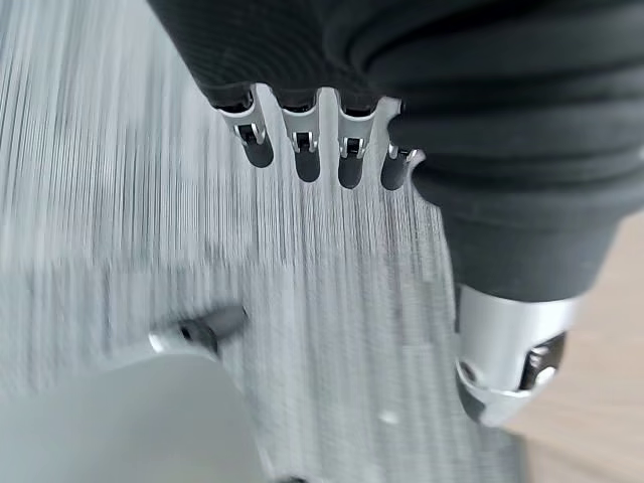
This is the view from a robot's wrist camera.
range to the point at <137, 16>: 67.8 cm.
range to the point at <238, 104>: 12.7 cm.
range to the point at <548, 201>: 5.2 cm.
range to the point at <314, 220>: 67.2 cm.
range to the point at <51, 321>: 53.8 cm.
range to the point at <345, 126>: 15.1 cm.
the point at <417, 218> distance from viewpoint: 75.1 cm.
